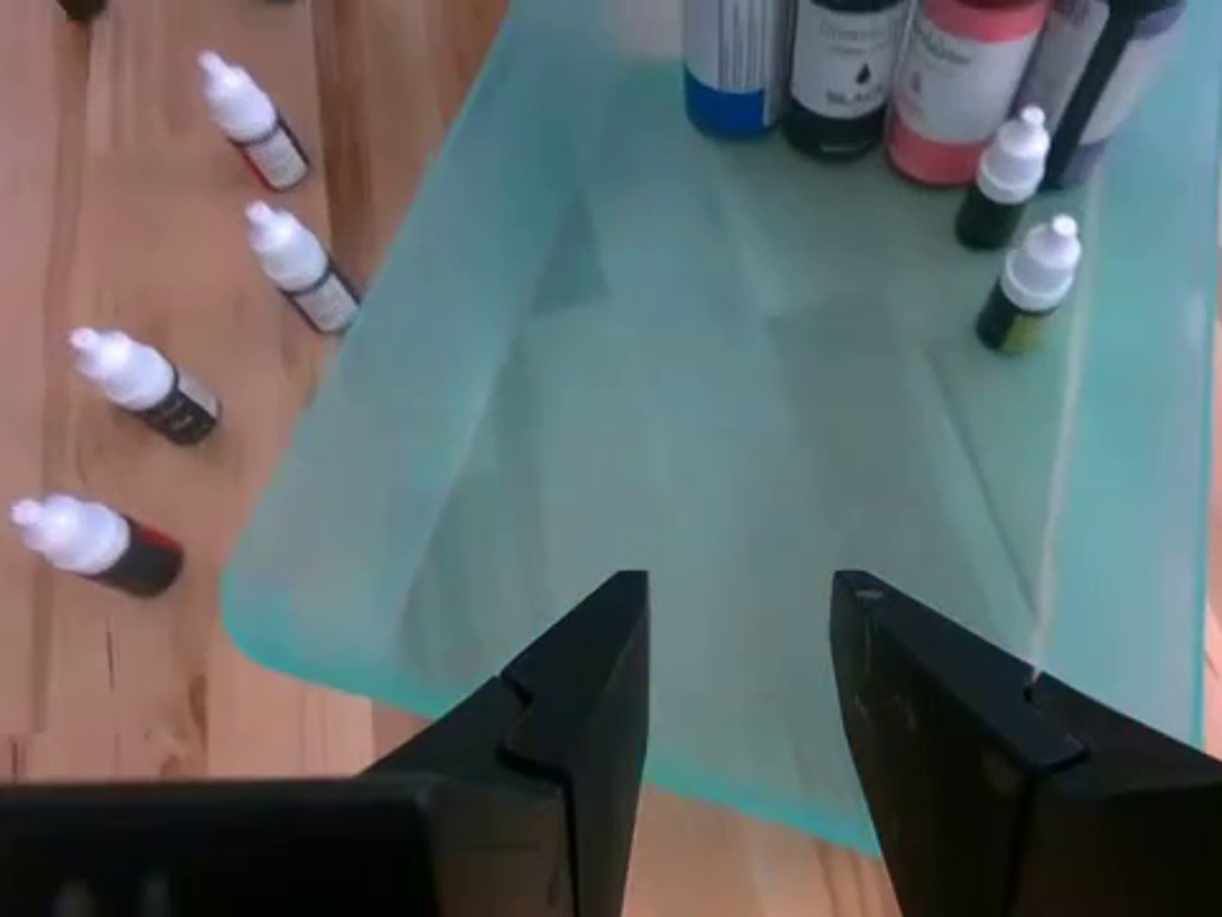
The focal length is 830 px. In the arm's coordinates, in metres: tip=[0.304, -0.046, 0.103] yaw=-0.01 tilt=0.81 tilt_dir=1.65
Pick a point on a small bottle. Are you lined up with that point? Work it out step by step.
Small bottle: at (123, 365)
Going straight down, the gripper lands at: (753, 729)
Gap right in the image ≈ -0.165 m
Gap up in the image ≈ 0.088 m
Image right, in the arm's axes = (cos(yaw), sin(yaw)) = (cos(-0.01), sin(-0.01)) = (1.000, -0.010)
Image up, in the arm's axes = (-sin(yaw), cos(yaw)) = (0.010, 1.000)
Move = gap right × image right + gap up × image up = -0.165 × (1.000, -0.010) + 0.088 × (0.010, 1.000) = (-0.164, 0.090) m
New position = tip + move = (0.304, -0.046) + (-0.164, 0.090) = (0.140, 0.044) m
Length of the move = √((-0.164)² + 0.090²) = 0.187 m
Lined up (within 0.02 m)? 0.187 ≥ 0.02, so no
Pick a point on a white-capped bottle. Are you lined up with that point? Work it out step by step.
White-capped bottle: at (296, 263)
Going straight down, the gripper lands at: (753, 729)
Gap right in the image ≈ -0.126 m
Gap up in the image ≈ 0.125 m
Image right, in the arm's axes = (cos(yaw), sin(yaw)) = (cos(-0.01), sin(-0.01)) = (1.000, -0.010)
Image up, in the arm's axes = (-sin(yaw), cos(yaw)) = (0.010, 1.000)
Move = gap right × image right + gap up × image up = -0.126 × (1.000, -0.010) + 0.125 × (0.010, 1.000) = (-0.125, 0.126) m
New position = tip + move = (0.304, -0.046) + (-0.125, 0.126) = (0.179, 0.080) m
Length of the move = √((-0.125)² + 0.126²) = 0.177 m
Lined up (within 0.02 m)? 0.177 ≥ 0.02, so no
